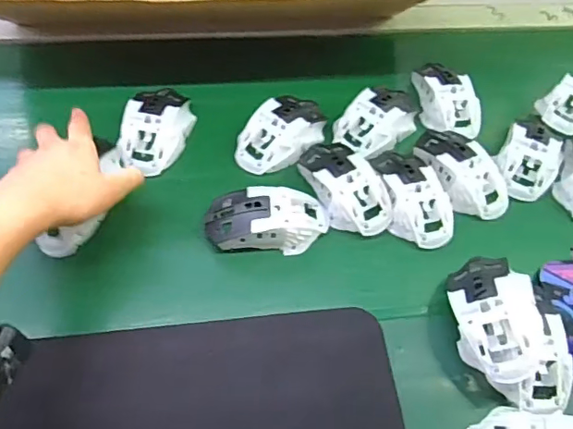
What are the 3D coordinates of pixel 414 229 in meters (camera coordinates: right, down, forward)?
(0.123, 0.015, 0.501)

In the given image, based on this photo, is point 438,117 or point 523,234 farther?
point 438,117

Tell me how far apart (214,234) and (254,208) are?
0.151ft

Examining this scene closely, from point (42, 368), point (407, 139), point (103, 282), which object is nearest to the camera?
point (42, 368)

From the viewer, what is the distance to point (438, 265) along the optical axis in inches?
19.34

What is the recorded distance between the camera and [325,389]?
1.425 feet

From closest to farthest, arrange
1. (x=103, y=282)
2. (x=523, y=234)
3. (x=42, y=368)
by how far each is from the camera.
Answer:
(x=42, y=368) < (x=103, y=282) < (x=523, y=234)

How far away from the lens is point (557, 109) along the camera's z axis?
0.594m

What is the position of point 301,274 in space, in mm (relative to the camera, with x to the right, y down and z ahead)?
(14, 56, 491)

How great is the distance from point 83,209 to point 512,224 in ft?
1.339

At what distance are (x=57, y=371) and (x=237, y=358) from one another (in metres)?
0.142

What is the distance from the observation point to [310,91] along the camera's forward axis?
2.089 feet

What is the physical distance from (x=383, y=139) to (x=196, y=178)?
20.5 centimetres

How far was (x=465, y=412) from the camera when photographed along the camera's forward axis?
42.2 centimetres

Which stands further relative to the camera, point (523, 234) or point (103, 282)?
point (523, 234)

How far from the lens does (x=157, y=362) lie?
0.435 m

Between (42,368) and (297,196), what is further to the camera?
(297,196)

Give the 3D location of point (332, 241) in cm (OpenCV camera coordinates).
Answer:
(4.4, 2.6, 50.3)

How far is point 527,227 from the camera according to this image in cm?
52.9

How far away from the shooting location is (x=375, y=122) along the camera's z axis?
0.569 m

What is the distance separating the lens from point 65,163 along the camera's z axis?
426mm

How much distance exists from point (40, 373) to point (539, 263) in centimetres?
44.9
